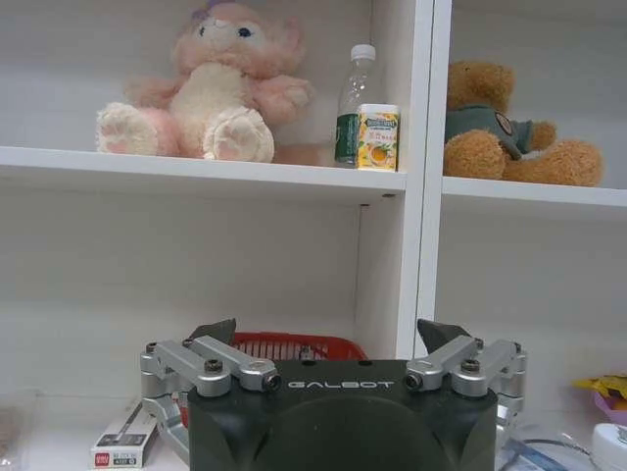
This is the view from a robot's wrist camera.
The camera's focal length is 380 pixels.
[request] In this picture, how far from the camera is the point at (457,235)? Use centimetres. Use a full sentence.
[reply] The distance between the camera and the point at (457,235) comes out to 63 cm.
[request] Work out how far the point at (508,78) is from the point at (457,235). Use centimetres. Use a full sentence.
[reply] The real-world distance between the point at (508,78) and the point at (457,235) is approximately 24 cm.
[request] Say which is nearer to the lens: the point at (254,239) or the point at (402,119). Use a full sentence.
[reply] From the camera's viewpoint, the closer of the point at (254,239) and the point at (402,119) is the point at (402,119).
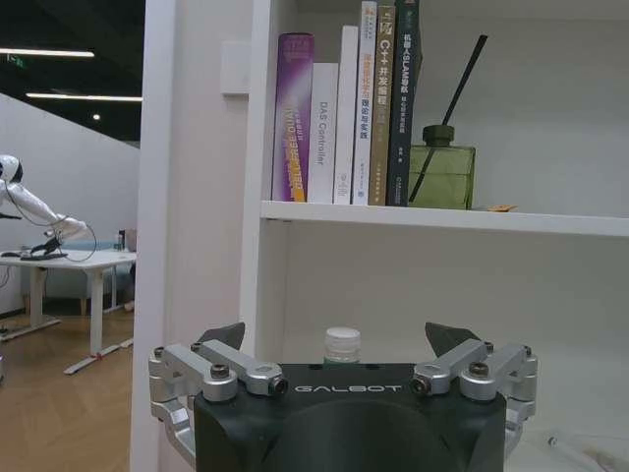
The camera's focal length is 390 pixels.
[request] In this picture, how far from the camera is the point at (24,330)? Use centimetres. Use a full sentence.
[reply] The distance between the camera and the point at (24,330) comes out to 314 cm.
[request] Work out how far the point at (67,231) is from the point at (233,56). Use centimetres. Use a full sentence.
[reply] The real-world distance between the point at (67,231) and the point at (233,56) is approximately 239 cm.
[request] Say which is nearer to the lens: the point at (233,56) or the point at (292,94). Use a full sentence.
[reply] From the camera's viewpoint, the closer of the point at (233,56) and the point at (292,94) is the point at (292,94).
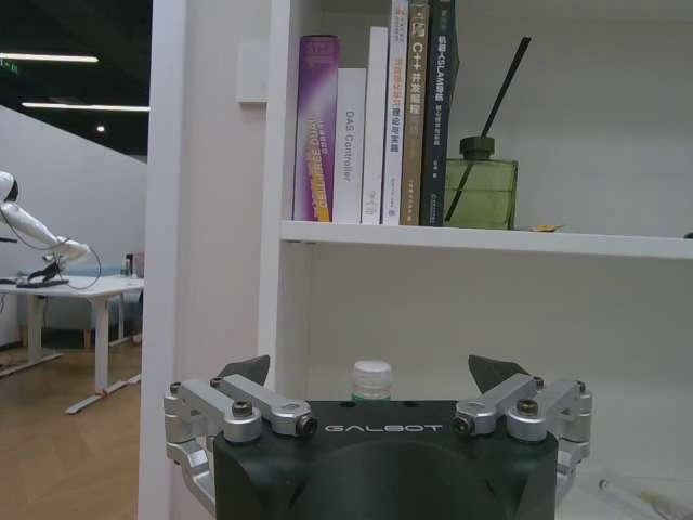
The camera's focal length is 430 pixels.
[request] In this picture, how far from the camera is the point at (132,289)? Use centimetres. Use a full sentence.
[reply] The distance between the camera and the point at (132,289) comes out to 301 cm.
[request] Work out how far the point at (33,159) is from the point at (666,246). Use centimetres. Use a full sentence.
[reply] The real-world distance between the point at (33,159) and the point at (666,246) is approximately 440 cm.
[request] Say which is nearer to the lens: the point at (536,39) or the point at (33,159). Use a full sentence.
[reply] From the camera's viewpoint, the closer of the point at (536,39) and the point at (33,159) is the point at (536,39).
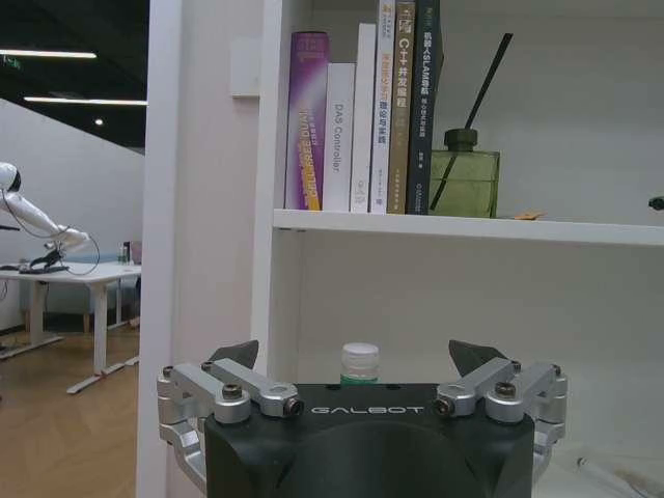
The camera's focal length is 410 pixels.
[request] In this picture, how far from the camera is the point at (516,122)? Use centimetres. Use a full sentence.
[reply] The distance between the camera and the point at (516,122) comes out to 62 cm.
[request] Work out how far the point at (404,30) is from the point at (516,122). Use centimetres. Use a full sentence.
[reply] The real-world distance between the point at (404,30) and the point at (516,122) is approximately 27 cm.
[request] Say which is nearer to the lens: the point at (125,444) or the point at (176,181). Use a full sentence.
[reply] From the camera's viewpoint, the closer of the point at (125,444) and the point at (176,181) is the point at (176,181).
